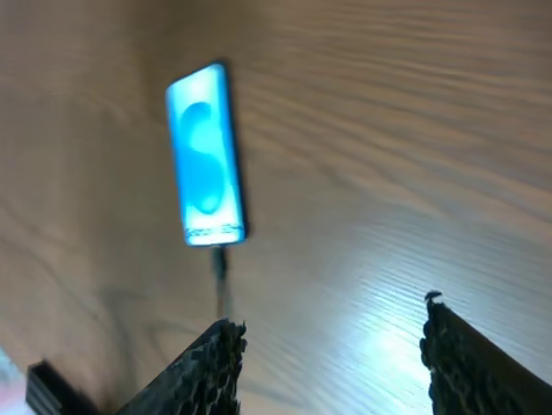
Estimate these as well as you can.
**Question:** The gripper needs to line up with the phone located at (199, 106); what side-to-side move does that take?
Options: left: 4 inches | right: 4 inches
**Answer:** left: 4 inches

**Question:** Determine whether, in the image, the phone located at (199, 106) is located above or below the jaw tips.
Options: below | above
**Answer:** above

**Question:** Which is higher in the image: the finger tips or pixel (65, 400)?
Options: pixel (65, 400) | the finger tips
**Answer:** the finger tips

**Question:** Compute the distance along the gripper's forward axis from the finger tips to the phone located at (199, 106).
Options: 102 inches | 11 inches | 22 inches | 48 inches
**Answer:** 11 inches

